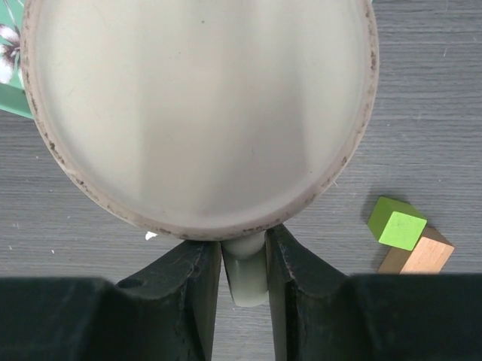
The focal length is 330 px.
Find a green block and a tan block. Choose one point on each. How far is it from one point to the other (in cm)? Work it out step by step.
Green block: pixel (395, 221), depth ≈ 20.9 cm
Tan block: pixel (425, 259), depth ≈ 21.9 cm
Offset in the image plane ≈ 3.7 cm
Depth offset = 21.9 - 20.9 = 1.0 cm
Total distance = √(offset in the image plane² + depth offset²) = √(3.7² + 1.0²) = 3.8 cm
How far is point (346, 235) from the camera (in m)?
0.24
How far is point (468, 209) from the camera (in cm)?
23.0
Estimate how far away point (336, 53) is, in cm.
9.1
